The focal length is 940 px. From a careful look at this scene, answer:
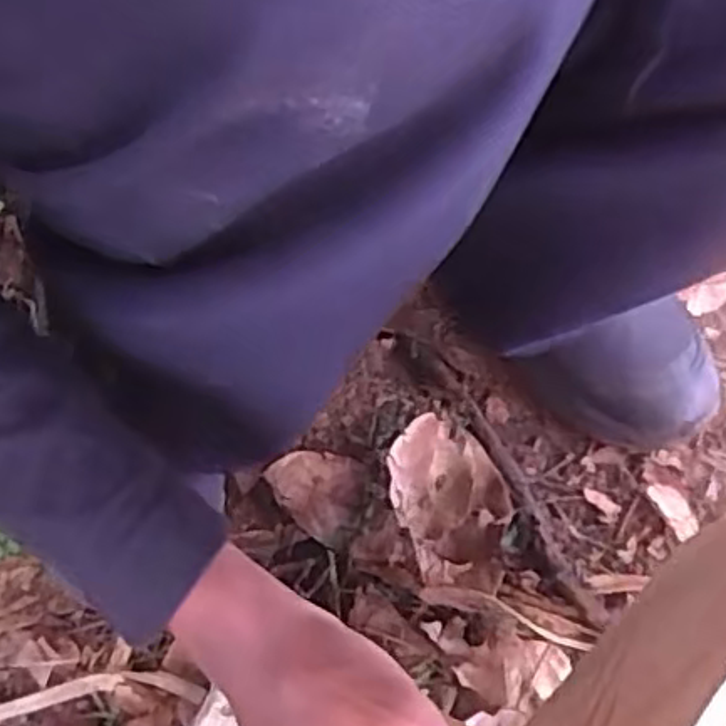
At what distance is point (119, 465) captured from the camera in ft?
1.07

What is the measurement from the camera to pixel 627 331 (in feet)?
1.89

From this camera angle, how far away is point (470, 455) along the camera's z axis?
1.844ft

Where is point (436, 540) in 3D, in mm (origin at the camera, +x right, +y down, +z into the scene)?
(38, 100, 527)

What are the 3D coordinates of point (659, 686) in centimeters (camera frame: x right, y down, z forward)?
(10.5, 11.9, 35.4)

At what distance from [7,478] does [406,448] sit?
283 mm

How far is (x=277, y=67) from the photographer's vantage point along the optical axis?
141 mm

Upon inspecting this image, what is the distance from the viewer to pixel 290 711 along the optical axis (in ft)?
0.95

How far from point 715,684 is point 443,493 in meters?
0.24

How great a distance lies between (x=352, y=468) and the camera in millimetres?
549

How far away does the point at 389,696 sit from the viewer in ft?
0.92

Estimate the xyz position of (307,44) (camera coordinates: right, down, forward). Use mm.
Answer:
(-9, -46, 139)

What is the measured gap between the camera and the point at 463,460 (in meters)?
0.56

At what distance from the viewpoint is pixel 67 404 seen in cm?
32.7
